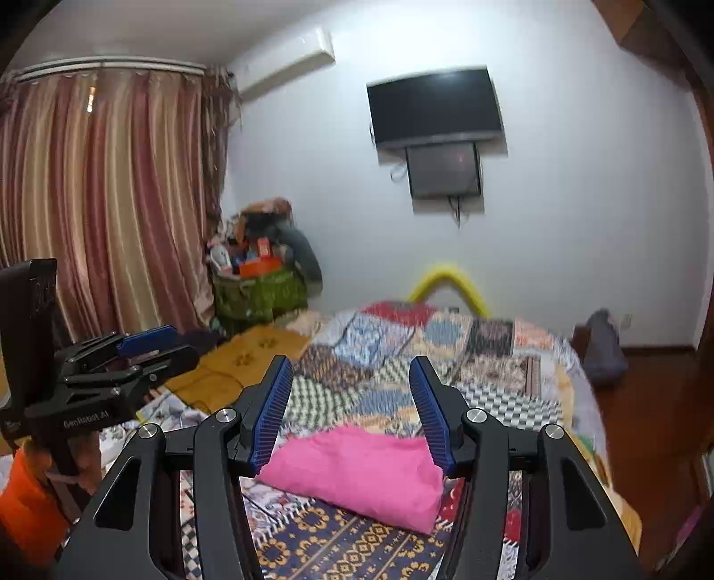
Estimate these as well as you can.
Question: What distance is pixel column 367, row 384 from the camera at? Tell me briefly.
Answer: 26.3 inches from the camera.

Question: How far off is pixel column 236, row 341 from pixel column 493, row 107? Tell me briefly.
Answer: ~67.2 inches

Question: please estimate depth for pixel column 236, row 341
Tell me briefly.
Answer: Estimated at 41.6 inches.

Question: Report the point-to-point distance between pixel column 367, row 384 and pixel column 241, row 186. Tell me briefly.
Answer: approx 81.3 inches

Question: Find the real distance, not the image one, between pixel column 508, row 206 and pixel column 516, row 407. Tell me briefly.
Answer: Roughly 48.9 inches.

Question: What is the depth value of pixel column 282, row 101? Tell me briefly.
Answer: Approximately 65.6 inches.

